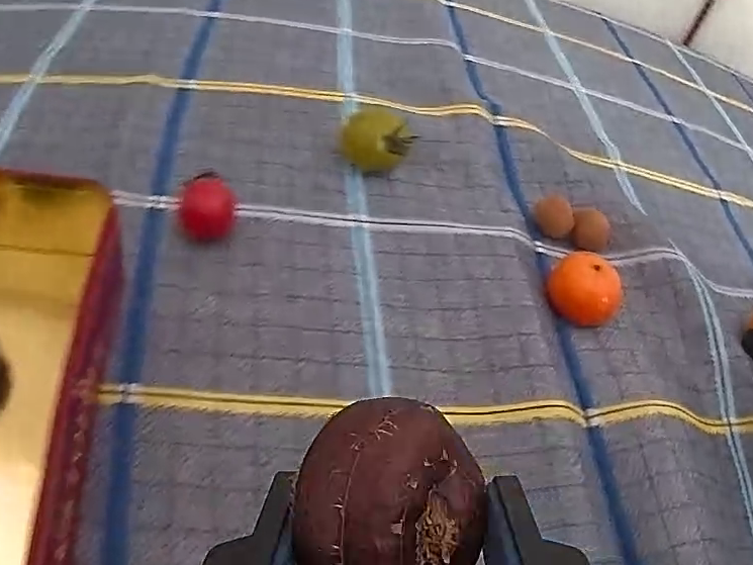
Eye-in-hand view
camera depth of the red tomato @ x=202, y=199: 26.8 cm
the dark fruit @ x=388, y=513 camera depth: 9.4 cm
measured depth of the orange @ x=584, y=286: 29.9 cm
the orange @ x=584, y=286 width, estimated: 3.9 cm
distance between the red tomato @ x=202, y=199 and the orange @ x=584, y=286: 18.8 cm
